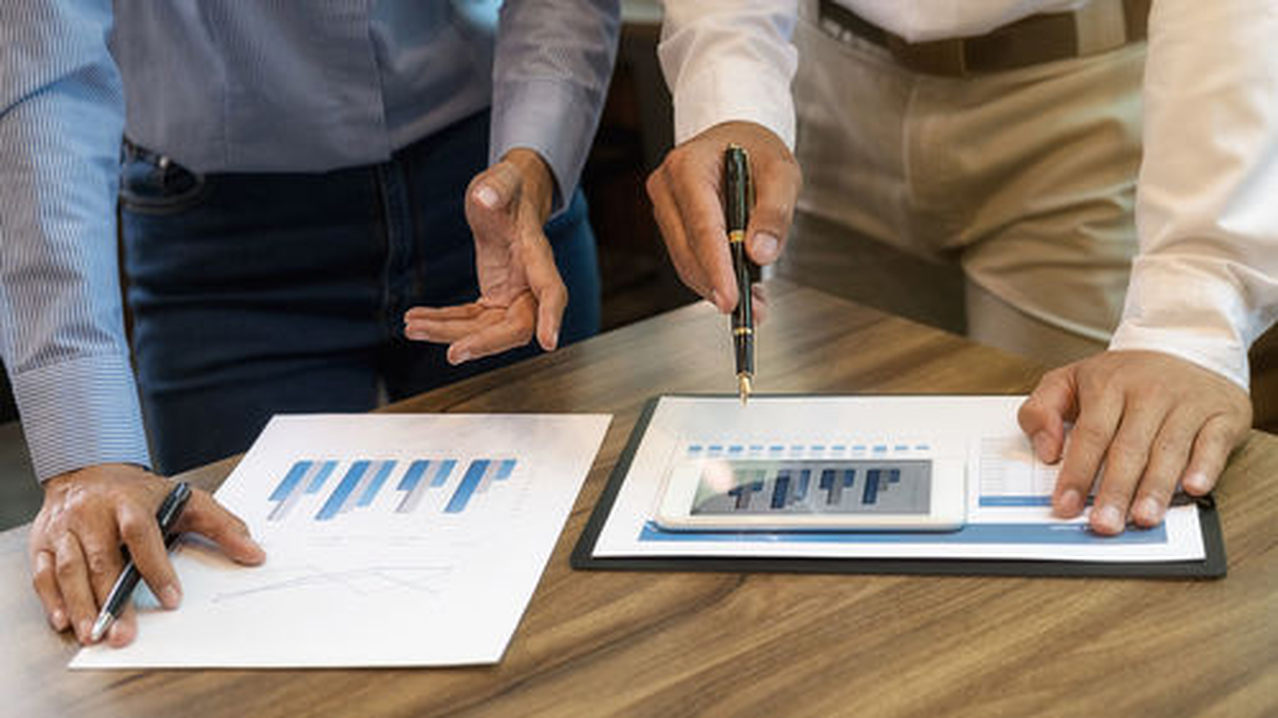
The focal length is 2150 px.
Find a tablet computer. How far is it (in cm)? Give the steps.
Pixel: (816, 494)
Opposite edges: (660, 499), (964, 494)
Size in the image = sqrt((964 - 660)^2 + (499 - 494)^2) = 304 px
Actual size: about 14.9 cm
Distance from the camera = focal length * actual size / size in the image = 2150 * 14.9 / 304 = 105.4 cm
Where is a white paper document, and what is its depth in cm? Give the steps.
Pixel: (870, 438)
Opposite edges: (635, 458), (1197, 509)
Size in the image = sqrt((1197 - 635)^2 + (509 - 458)^2) = 564 px
Actual size: about 29.0 cm
Distance from the camera = focal length * actual size / size in the image = 2150 * 29.0 / 564 = 110.5 cm
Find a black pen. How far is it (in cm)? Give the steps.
Pixel: (739, 261)
Opposite edges: (734, 146), (745, 402)
Size in the image = sqrt((745 - 734)^2 + (402 - 146)^2) = 256 px
Actual size: about 14.0 cm
Distance from the camera = focal length * actual size / size in the image = 2150 * 14.0 / 256 = 117.6 cm
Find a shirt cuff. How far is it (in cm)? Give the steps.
Pixel: (1187, 318)
Opposite edges: (1128, 290), (1248, 346)
Size in the image = sqrt((1248 - 1128)^2 + (346 - 290)^2) = 132 px
Actual size: about 7.0 cm
Distance from the camera = focal length * actual size / size in the image = 2150 * 7.0 / 132 = 114.0 cm
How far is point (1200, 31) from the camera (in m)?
1.171
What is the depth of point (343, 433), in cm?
120.0
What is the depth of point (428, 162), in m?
1.380
